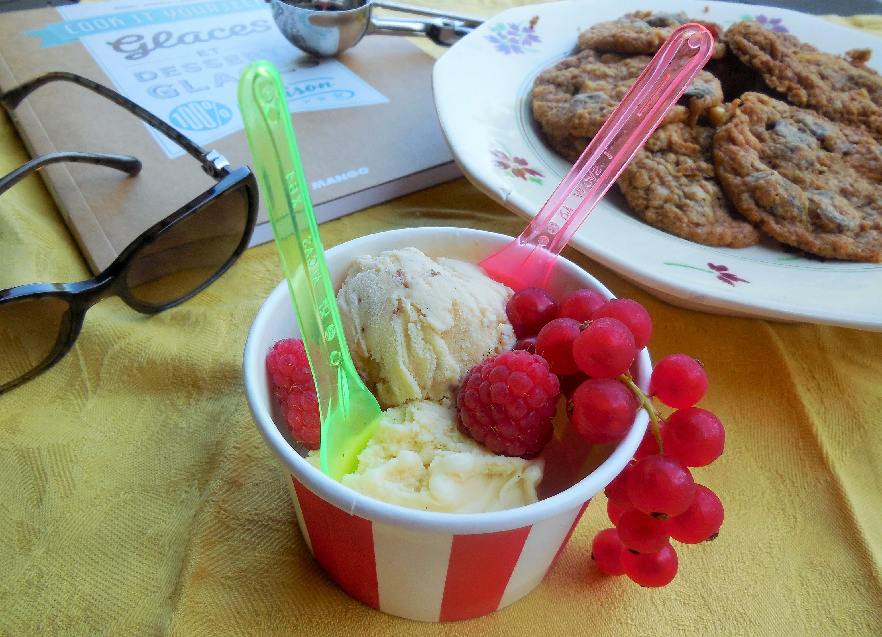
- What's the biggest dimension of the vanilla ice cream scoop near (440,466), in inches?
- 1.9 in
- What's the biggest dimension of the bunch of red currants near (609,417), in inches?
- 2.5 in
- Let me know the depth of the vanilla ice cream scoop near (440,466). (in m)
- 0.158 m
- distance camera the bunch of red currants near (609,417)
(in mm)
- 150 mm
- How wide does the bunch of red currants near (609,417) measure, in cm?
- 2.7 cm
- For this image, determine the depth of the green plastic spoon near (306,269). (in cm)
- 14.6 cm
